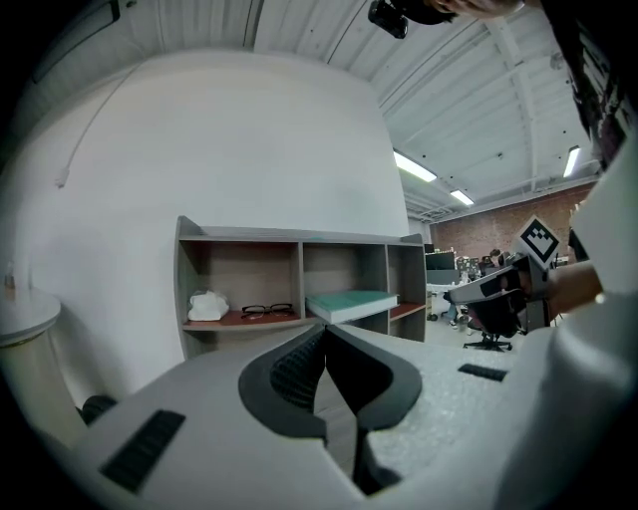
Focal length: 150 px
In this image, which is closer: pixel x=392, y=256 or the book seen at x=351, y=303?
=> The book seen at x=351, y=303.
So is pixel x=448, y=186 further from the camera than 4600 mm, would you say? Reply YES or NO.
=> NO.
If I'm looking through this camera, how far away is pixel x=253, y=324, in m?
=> 0.326 m.
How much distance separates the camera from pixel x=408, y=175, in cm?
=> 249.2 cm.
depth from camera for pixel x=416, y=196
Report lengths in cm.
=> 320.7 cm.
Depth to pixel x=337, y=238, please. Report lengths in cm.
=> 56.9 cm.
